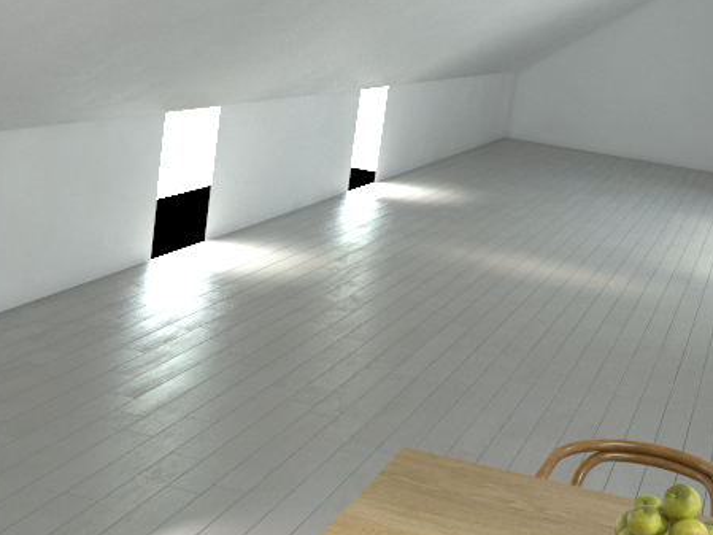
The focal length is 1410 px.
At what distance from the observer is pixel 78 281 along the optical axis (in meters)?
7.72

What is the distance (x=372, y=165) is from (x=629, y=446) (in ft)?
66.6

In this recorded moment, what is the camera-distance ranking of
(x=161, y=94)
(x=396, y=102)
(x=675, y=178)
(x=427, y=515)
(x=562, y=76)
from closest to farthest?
1. (x=427, y=515)
2. (x=161, y=94)
3. (x=396, y=102)
4. (x=675, y=178)
5. (x=562, y=76)

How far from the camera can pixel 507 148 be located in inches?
706

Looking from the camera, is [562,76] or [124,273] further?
[562,76]

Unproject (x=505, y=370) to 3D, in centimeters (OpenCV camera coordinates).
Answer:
(76, 53, 718)

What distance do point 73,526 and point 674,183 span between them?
517 inches

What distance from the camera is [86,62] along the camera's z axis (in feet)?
20.2

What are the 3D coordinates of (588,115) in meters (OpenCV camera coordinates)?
(3.13, -2.05, 18.98)

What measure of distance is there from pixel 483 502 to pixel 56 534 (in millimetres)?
1958

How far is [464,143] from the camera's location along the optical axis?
663 inches

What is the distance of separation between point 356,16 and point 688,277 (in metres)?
3.64

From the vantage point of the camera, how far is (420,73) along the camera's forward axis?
528 inches

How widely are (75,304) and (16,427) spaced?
6.55 feet

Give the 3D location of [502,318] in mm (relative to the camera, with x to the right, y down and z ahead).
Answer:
(869, 303, 8347)

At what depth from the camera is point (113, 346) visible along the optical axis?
6634mm

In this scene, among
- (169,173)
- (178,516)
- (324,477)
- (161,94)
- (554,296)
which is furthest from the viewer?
(169,173)

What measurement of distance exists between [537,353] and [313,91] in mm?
3903

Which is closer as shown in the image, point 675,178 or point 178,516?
point 178,516

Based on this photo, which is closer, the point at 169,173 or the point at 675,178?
the point at 675,178

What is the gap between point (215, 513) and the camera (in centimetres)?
480

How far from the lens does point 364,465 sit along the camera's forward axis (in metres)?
5.48

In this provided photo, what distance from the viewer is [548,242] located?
1128 cm
